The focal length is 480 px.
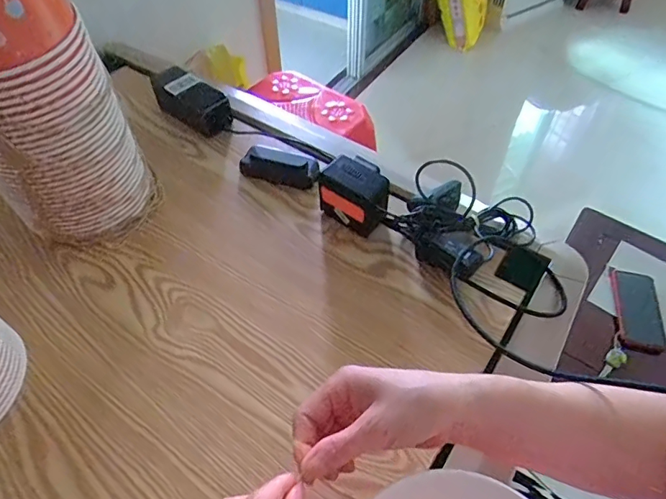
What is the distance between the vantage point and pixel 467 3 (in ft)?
7.813

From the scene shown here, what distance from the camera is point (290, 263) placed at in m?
0.583

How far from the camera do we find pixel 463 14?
241.0 centimetres

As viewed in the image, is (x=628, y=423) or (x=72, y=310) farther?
(x=72, y=310)

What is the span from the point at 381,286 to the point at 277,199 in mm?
193

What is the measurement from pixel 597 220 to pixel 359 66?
1560 millimetres

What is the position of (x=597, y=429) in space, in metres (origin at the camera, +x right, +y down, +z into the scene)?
(0.193, 0.131, 0.349)

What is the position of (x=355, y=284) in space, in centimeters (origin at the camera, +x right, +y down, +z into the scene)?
(2.6, 4.1, 56.0)

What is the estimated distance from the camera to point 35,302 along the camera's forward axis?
1.799 ft

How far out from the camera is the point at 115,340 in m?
0.519

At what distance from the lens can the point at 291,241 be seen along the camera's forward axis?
1.974 feet

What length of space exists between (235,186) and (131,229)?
14.6 cm

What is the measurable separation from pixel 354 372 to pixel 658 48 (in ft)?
8.878

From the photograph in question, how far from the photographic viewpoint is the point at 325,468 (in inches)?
11.75

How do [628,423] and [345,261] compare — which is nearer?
[628,423]

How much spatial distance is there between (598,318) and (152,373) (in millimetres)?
788

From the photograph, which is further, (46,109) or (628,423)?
(46,109)

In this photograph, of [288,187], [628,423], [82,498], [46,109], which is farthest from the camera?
[288,187]

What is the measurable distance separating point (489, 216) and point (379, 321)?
20.4cm

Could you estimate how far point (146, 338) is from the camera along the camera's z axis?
0.521 meters

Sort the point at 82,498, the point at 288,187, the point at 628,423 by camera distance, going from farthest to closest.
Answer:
the point at 288,187
the point at 82,498
the point at 628,423

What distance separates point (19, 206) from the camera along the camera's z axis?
0.577m

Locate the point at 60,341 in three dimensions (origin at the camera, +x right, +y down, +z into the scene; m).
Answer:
(-0.294, 0.100, 0.517)
